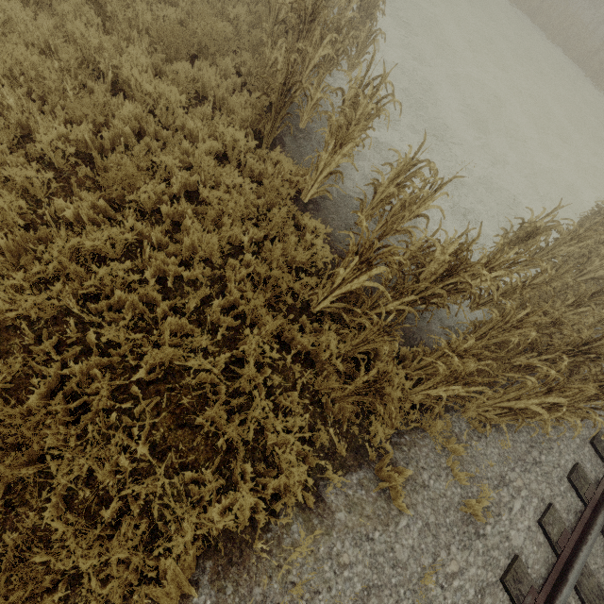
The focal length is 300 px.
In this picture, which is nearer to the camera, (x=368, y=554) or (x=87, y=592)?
(x=87, y=592)

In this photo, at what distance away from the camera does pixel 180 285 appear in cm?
420

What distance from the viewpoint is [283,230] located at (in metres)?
4.83

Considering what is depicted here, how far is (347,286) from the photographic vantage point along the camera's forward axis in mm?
4020

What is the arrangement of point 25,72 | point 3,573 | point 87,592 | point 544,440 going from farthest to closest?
point 544,440
point 25,72
point 87,592
point 3,573

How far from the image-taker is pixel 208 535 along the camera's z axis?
312 centimetres

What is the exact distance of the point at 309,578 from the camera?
294 cm

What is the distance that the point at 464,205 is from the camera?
8406mm

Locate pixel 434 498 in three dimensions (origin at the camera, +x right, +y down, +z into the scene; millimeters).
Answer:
(1652, 2451, 3762)

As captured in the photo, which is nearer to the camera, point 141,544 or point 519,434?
point 141,544

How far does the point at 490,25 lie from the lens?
2000cm

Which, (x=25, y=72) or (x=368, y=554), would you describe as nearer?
(x=368, y=554)

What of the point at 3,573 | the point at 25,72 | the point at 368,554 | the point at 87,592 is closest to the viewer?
the point at 3,573

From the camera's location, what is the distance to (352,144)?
4.62 metres

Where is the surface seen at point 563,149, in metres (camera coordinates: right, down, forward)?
(12.84, -7.47, 14.80)

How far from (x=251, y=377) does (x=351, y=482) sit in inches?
69.0

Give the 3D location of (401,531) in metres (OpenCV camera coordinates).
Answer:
(1.14, 2.62, 3.45)

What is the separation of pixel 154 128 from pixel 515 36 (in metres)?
29.1

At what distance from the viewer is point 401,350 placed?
16.6 ft

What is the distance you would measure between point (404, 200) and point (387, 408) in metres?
3.63

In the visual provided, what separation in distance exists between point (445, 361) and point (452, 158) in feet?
25.3

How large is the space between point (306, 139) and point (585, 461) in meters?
7.84

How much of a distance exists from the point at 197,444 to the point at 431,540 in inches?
116
